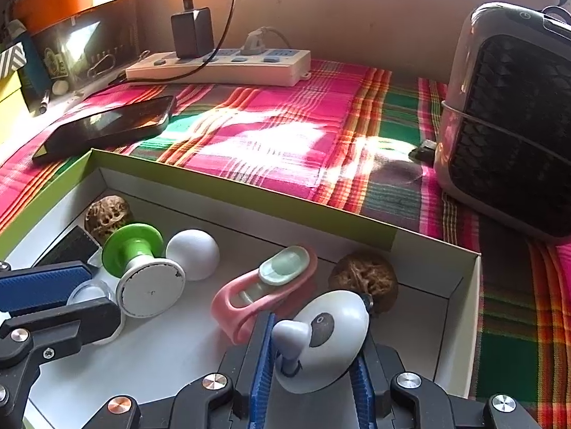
Input: In normalised coordinates running from -1 at the right edge to +1 at the left edge, is the dark phone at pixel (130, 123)'s horizontal coordinate negative or positive?
Output: Positive
Input: If the power strip drifted to the left in the image, would it gain clearance from the white egg at pixel (193, 249)?
Output: No
Input: An arm moving in from the image's left side grabs the first object it reaches horizontally. Which is it, the power strip or the white egg at pixel (193, 249)?
Output: The white egg
Input: Would the dark phone mostly fit inside a crop of the image's left half?
Output: Yes
Input: If a loop walks image rows from top to bottom, which of the power strip or the white egg at pixel (193, 249) does it hit first?
Output: The power strip
